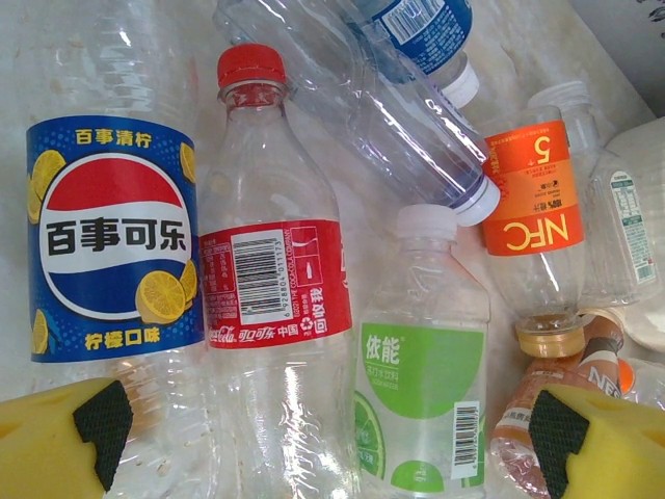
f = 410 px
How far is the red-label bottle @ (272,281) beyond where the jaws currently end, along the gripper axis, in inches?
about 2.4 in
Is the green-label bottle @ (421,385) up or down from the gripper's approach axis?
down
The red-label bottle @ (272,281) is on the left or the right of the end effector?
left
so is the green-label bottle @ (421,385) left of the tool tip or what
no
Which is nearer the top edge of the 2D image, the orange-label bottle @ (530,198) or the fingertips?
the orange-label bottle @ (530,198)
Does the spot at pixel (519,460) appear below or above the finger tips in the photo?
below
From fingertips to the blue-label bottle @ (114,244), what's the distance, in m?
about 0.084 m
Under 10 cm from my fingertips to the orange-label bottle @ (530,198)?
no
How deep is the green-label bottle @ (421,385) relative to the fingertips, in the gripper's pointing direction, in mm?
about 73 mm
